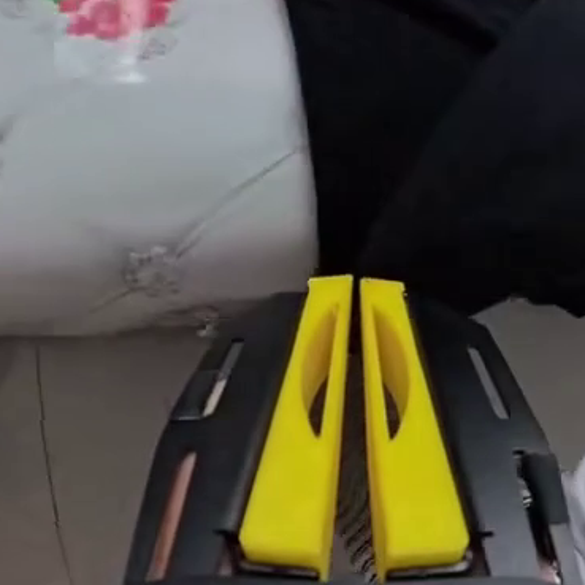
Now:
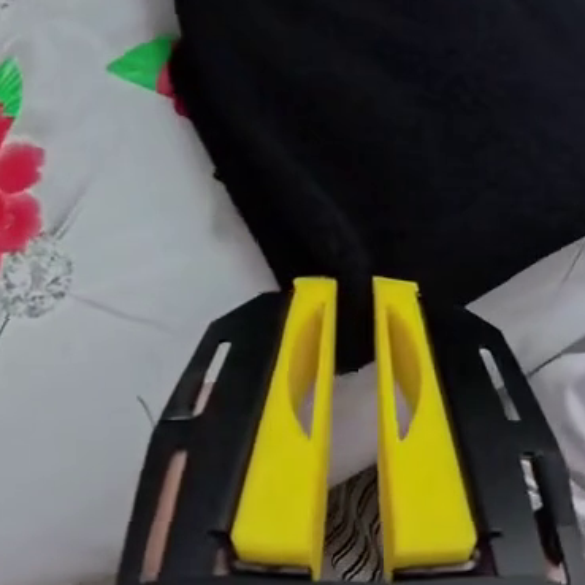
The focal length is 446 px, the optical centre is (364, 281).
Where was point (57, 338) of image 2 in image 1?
[146, 75]
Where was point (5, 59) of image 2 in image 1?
out of view
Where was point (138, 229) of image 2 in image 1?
[223, 33]
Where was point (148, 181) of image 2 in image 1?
[238, 13]
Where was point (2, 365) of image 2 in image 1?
[102, 81]
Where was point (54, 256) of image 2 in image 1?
[165, 35]
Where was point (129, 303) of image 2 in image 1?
[200, 67]
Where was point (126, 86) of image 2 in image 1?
out of view
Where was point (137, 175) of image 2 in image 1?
[232, 9]
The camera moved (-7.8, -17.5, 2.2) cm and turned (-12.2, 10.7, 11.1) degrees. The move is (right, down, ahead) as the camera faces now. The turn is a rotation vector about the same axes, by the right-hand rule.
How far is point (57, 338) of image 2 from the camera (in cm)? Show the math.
Match in image 1: (146, 75)
Lens distortion: too large to triangulate
Estimated depth ≈ 17.0 cm
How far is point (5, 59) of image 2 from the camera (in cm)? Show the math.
Match in image 1: out of view, so can't triangulate
Estimated depth ≈ 16.2 cm
